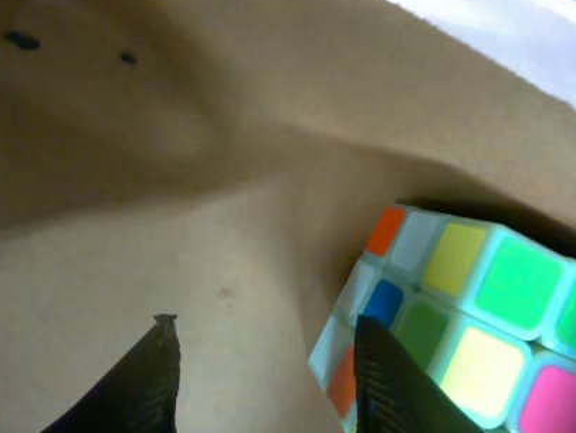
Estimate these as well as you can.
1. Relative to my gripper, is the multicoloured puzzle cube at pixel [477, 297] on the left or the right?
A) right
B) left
A
